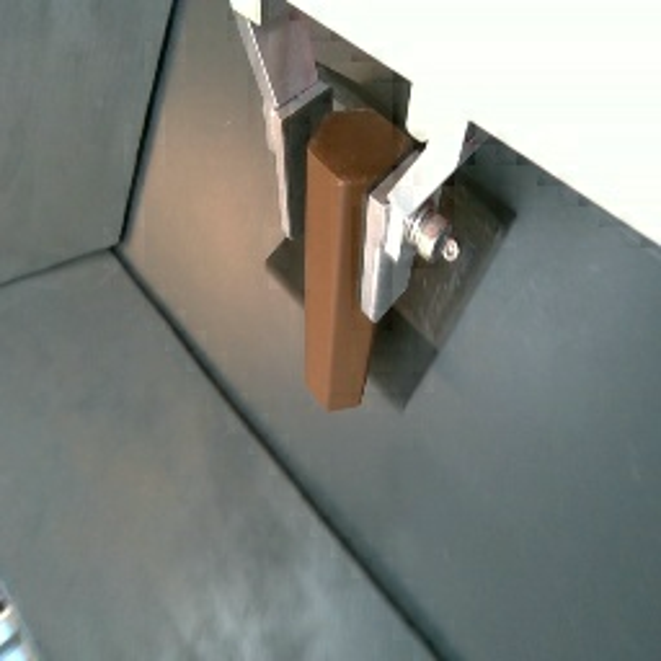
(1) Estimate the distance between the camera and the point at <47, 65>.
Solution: It's about 32.3 cm away.
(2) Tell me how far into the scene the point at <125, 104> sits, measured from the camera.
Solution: Estimated at 34.5 cm.
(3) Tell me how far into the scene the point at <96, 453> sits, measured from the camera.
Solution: Looks like 35.0 cm.
